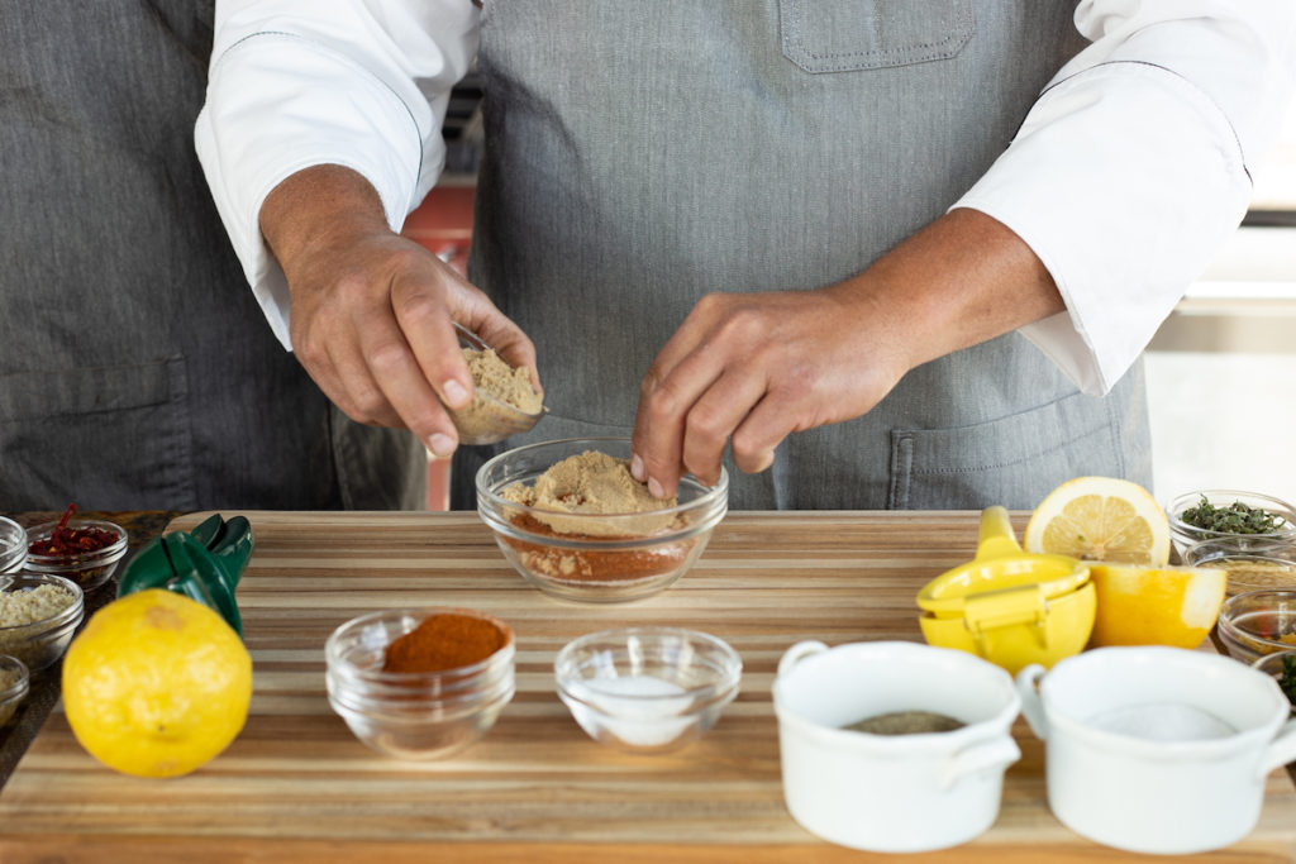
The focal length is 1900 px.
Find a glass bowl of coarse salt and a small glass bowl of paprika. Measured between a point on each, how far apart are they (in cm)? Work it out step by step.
Glass bowl of coarse salt: pixel (647, 686), depth ≈ 73.8 cm
Small glass bowl of paprika: pixel (420, 679), depth ≈ 70.6 cm
Difference across the image ≈ 8.5 cm
Depth difference = 73.8 − 70.6 = 3.2 cm
Straight-line distance = √(difference across the image² + depth difference²) = √(8.5² + 3.2²) = 9.1 cm
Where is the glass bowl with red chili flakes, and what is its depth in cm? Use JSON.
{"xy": [595, 521], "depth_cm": 84.0}
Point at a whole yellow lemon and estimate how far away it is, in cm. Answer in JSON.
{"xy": [156, 685], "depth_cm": 68.4}
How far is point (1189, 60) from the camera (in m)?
0.874
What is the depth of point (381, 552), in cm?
92.8
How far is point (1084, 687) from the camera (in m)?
0.694
